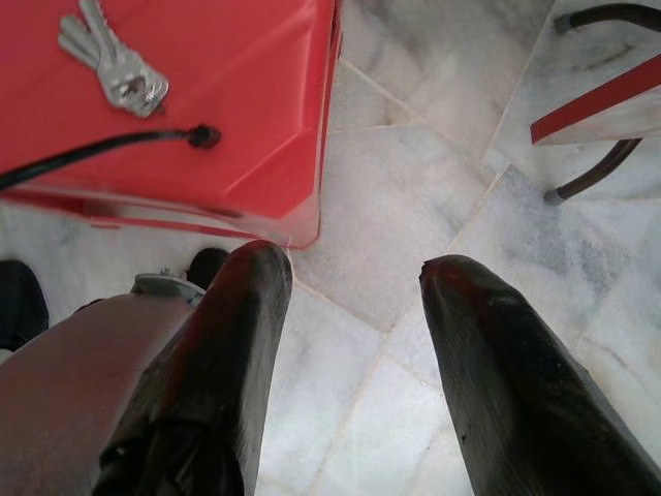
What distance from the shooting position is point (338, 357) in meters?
0.649

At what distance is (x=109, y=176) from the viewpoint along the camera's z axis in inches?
7.13

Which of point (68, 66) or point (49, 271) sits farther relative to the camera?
point (49, 271)

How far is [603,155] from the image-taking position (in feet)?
2.241

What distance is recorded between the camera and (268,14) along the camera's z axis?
186 mm

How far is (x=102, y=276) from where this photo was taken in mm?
609

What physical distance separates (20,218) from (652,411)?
1068mm

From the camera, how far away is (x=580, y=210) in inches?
27.02

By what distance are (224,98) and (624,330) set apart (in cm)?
79.3

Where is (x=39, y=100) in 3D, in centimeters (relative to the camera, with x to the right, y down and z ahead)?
(-12.1, -6.0, 17.7)

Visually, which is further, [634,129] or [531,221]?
[531,221]

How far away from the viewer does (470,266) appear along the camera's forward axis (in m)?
0.088

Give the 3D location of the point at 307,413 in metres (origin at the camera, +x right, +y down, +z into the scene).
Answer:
(-0.030, 0.267, 0.649)

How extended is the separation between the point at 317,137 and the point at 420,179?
19.02 inches

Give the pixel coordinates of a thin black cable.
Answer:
(92,149)

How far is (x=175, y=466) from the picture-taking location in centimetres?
6.1

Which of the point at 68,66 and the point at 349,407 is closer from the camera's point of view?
the point at 68,66

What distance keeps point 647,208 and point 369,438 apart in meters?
0.602
